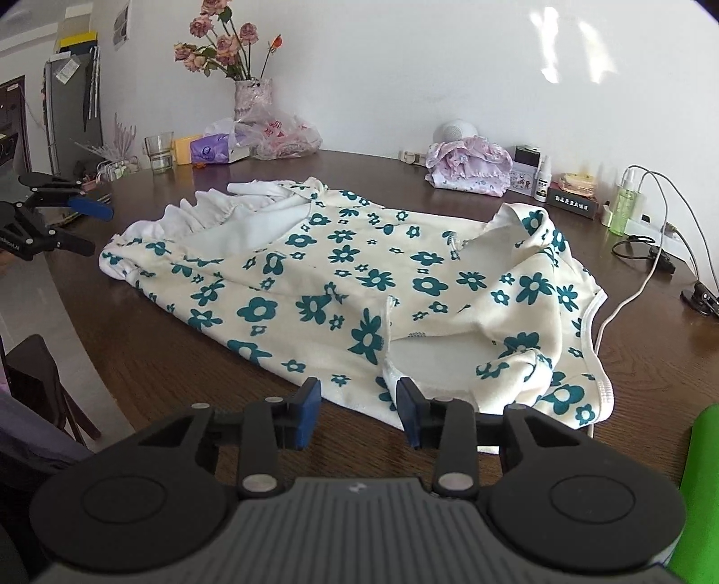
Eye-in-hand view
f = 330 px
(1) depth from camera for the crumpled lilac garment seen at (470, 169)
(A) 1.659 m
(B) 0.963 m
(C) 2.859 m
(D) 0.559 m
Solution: (D)
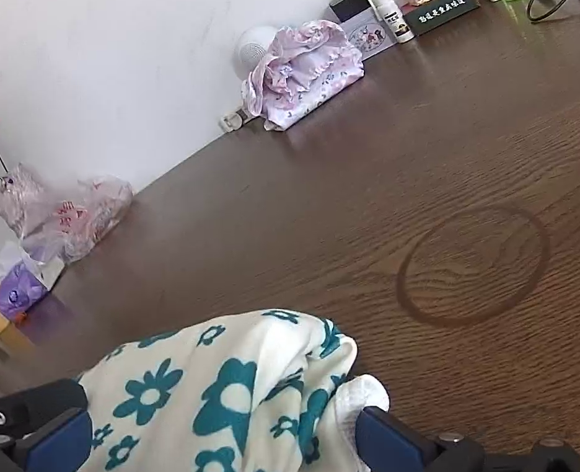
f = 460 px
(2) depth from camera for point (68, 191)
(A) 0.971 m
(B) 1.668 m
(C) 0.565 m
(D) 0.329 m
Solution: (A)
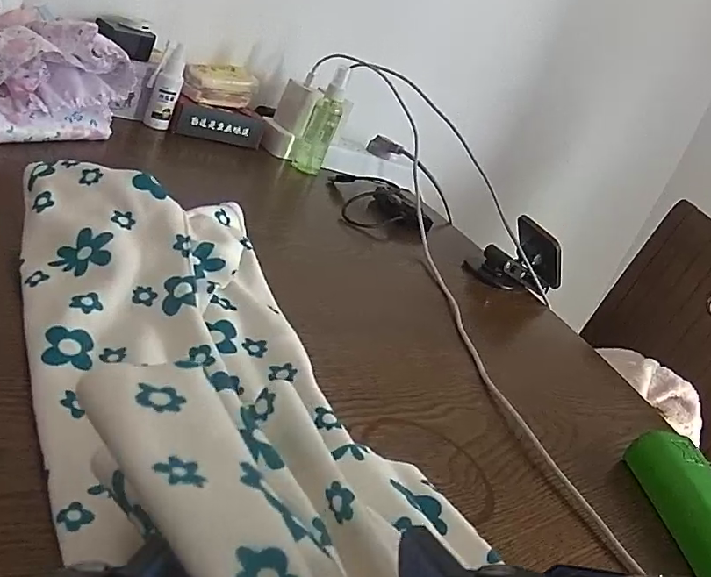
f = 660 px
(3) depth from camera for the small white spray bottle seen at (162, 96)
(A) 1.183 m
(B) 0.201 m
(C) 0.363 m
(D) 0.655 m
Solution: (D)
